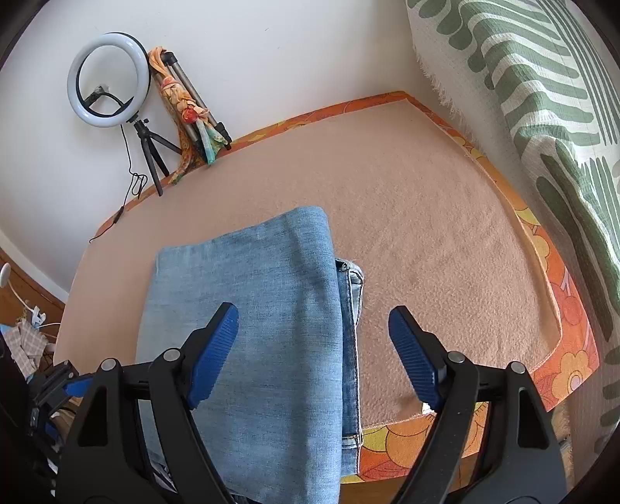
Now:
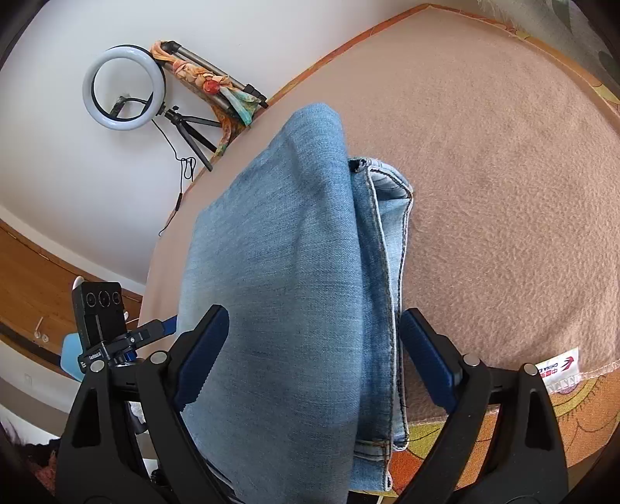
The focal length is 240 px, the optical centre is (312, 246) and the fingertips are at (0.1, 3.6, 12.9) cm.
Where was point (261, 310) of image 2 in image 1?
[266, 356]
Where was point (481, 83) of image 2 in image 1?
[429, 199]
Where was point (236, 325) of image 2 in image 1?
[240, 365]
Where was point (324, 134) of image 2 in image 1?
[323, 239]
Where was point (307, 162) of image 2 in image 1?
[309, 258]
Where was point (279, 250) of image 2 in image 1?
[281, 315]
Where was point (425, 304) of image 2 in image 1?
[368, 355]
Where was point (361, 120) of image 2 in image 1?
[326, 205]
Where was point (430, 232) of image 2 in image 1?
[373, 309]
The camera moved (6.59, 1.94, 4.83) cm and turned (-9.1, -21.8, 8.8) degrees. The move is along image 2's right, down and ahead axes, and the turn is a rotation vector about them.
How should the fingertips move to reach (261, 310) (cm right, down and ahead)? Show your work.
Same point in image 1: (266, 356)
Lens distortion: small
Without the rotation = (266, 356) rotated by (9.1, 21.8, -8.8) degrees = (372, 312)
Shift in x = 372 - 261 = 111 px
Pixels from centre = 372 - 312 = 60 px
Depth = (focal length * move right - pixels from centre * move ahead) / shift = (240 * 6.59 - 60 * 4.83) / 111 = (1581.6 - 289.8) / 111 = 1291.8 / 111 = 11.6 cm
Right of the camera ~ -2.6 cm
Down from the camera ~ 3.2 cm
From the fingertips = (right, down, depth) - fingertips = (-2.6, 3.2, 11.6) - (0.1, 3.6, 12.9) = (-2.7, -0.4, -1.3) cm
Would the fingertips close on that exact spot? maybe
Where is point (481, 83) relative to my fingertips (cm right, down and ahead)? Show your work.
Same point in image 1: (429, 199)
Lens distortion: too large to triangulate
Estimated depth ~ 12.8 cm
Right of the camera ~ 14.4 cm
Down from the camera ~ -13.8 cm
From the fingertips = (right, down, depth) - fingertips = (14.4, -13.8, 12.8) - (0.1, 3.6, 12.9) = (14.3, -17.4, -0.1) cm
Would the fingertips close on that exact spot? no
